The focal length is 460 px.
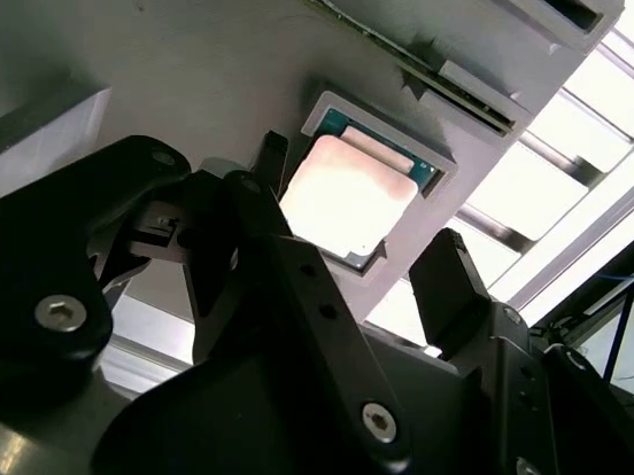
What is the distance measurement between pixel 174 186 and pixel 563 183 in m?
0.160

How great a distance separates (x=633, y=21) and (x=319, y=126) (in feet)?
0.373

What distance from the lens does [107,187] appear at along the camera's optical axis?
0.296 ft

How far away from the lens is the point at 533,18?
130mm

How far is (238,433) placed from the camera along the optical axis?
61mm

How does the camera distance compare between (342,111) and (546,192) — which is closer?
(342,111)

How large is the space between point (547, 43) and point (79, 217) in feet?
0.503

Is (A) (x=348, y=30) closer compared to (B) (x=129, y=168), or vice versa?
(B) (x=129, y=168)

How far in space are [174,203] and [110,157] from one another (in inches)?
0.65

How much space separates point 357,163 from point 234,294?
0.270ft

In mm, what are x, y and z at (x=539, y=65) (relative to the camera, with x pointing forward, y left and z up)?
(157, -78, 60)

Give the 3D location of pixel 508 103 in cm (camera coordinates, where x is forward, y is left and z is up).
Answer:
(14.0, -5.9, 4.2)

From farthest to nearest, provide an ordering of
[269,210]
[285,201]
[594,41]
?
[285,201]
[594,41]
[269,210]

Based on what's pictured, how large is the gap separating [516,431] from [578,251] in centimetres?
16.1

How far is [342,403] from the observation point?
0.065m

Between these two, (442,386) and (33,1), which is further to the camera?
(33,1)

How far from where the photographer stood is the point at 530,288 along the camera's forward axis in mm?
220

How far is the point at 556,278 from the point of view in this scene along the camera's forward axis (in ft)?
0.708

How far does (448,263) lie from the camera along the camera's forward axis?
141 mm

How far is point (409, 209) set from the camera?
18.9cm

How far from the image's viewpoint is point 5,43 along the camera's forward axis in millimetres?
157

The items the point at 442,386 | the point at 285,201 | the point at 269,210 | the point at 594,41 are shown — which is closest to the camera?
the point at 442,386

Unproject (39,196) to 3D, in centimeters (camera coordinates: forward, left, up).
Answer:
(8.1, 5.0, 0.7)
